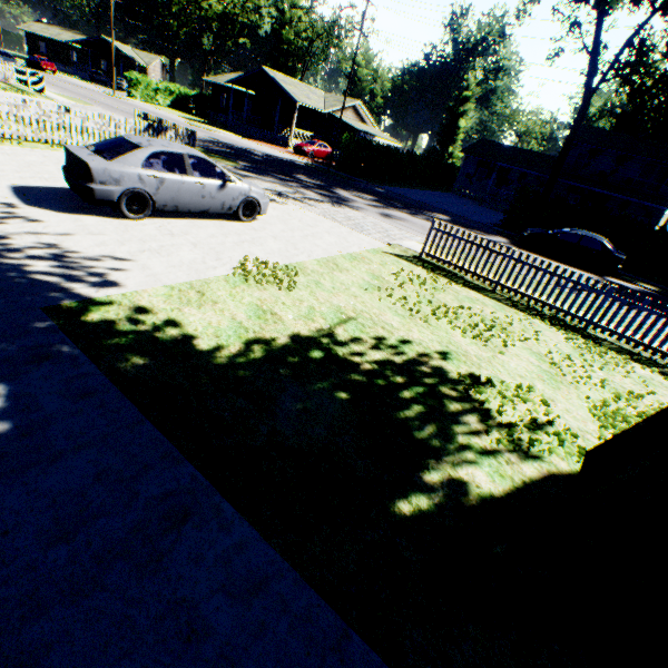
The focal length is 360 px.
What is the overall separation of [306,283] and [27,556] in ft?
19.6

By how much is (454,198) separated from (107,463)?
40860mm

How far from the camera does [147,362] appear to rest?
420cm

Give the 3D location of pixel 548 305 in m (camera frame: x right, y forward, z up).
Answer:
(5.99, 10.05, 0.81)

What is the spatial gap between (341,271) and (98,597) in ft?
24.4

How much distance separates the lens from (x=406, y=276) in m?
9.75

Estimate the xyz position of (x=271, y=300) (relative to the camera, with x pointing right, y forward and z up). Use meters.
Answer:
(-1.14, 6.43, 0.62)

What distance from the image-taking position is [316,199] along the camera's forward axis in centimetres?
1588

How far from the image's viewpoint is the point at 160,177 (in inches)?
315

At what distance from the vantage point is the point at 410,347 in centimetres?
624

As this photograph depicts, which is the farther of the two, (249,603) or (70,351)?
(70,351)

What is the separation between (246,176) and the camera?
16.7 m

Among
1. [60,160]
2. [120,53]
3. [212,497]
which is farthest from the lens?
[120,53]

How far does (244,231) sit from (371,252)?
3857mm

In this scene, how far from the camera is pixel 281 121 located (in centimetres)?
4332

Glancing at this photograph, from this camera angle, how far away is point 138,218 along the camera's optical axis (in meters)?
8.10

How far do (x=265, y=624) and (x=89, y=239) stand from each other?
700cm

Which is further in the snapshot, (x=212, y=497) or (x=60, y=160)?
(x=60, y=160)

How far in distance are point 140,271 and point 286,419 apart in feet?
13.3

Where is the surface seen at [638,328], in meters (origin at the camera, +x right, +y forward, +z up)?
(7.67, 9.10, 0.14)

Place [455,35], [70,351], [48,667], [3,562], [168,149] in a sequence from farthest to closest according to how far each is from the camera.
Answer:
[455,35] > [168,149] > [70,351] > [3,562] > [48,667]

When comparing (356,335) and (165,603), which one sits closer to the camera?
(165,603)

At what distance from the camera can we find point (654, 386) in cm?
757
